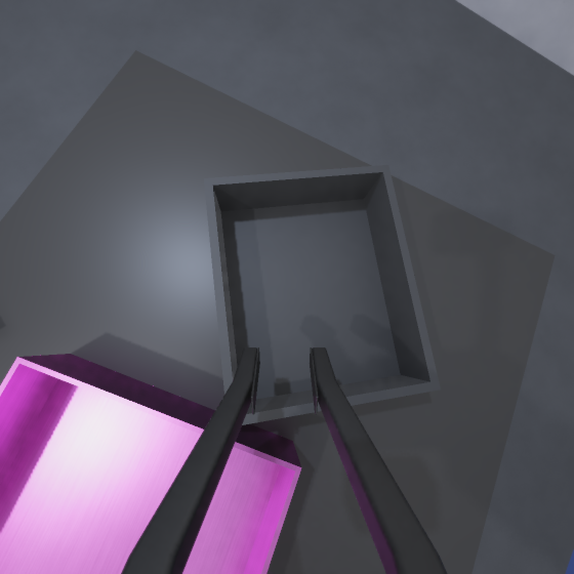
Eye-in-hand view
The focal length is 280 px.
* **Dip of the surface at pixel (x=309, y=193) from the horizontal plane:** 90°
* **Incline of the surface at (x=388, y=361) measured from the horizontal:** 0°
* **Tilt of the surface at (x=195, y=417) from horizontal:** 90°
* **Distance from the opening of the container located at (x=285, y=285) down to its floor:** 4.0 centimetres
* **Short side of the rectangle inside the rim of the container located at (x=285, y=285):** 12.7 centimetres
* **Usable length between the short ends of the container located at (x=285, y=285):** 15.4 centimetres
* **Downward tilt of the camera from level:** 78°
